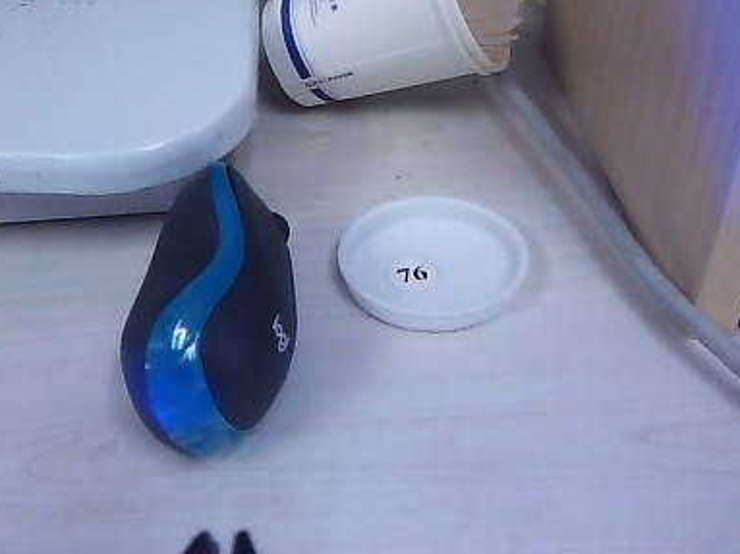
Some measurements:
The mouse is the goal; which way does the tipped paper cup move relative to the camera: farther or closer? closer
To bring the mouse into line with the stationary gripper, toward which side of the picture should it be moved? right
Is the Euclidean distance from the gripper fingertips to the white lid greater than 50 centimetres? no
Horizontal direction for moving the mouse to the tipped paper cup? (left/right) right
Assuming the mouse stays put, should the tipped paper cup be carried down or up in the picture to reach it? down
